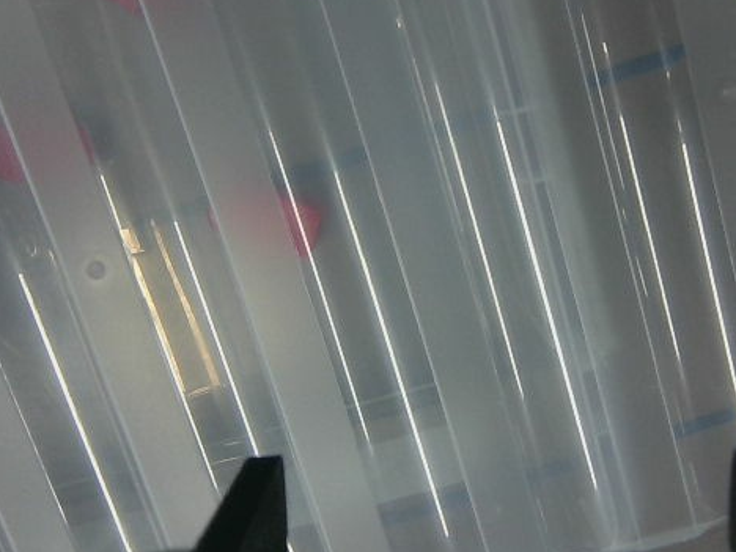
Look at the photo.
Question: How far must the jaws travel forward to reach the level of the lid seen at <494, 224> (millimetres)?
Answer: 300

